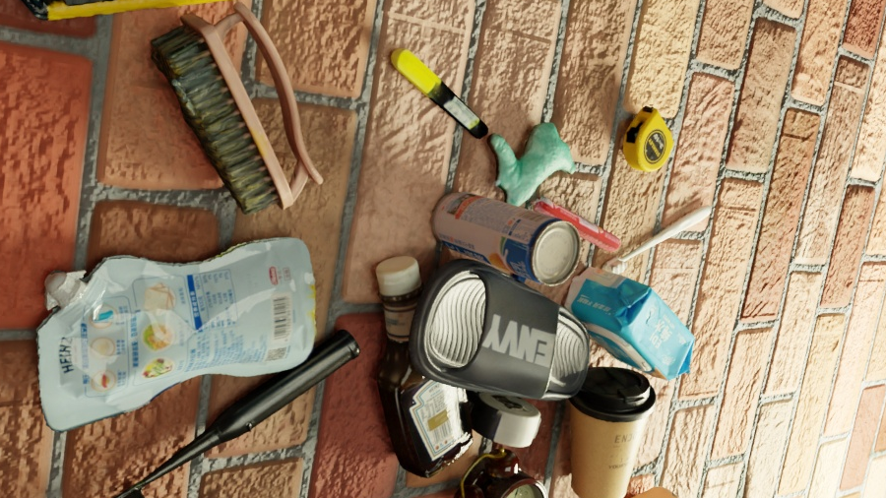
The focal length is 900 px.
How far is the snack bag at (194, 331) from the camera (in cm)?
63.4
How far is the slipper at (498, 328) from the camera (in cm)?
80.5
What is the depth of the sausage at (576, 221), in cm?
88.9
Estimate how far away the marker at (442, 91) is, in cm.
75.3
